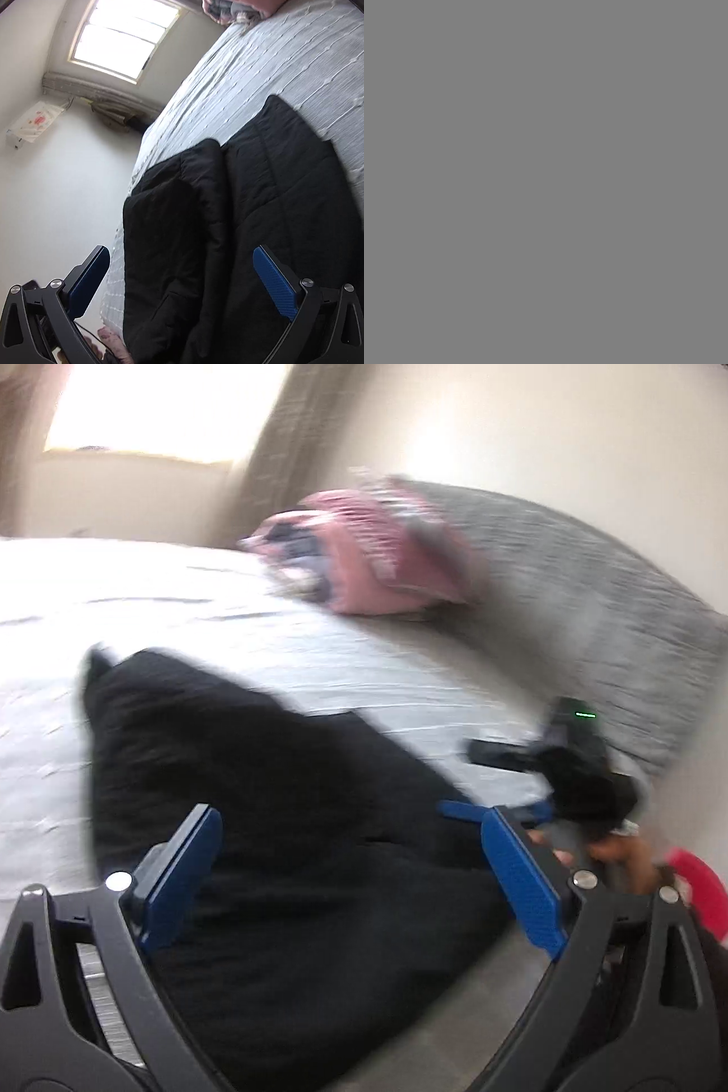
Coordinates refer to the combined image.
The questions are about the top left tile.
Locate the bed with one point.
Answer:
[321, 69]

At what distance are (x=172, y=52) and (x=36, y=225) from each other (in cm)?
262.1

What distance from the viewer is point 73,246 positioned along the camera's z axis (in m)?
1.402

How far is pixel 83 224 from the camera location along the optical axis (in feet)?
5.195

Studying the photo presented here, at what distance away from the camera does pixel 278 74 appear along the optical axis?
0.248 m

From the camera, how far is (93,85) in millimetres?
2121

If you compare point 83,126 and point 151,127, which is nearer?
point 151,127

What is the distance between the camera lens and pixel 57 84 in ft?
6.464

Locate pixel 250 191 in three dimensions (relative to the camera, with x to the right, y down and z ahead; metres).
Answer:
(0.082, 0.011, 0.194)

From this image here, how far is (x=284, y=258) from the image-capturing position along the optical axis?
0.391 feet

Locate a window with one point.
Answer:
(125, 36)

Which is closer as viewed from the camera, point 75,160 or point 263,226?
point 263,226

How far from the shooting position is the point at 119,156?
228.8cm

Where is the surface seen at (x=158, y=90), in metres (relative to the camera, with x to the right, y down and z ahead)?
(-0.351, -1.381, 2.317)

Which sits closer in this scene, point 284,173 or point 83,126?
point 284,173

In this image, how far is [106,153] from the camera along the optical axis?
2.198 m

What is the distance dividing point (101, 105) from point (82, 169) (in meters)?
1.038

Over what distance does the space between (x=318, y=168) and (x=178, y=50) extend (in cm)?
244.5

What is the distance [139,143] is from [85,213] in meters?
1.391
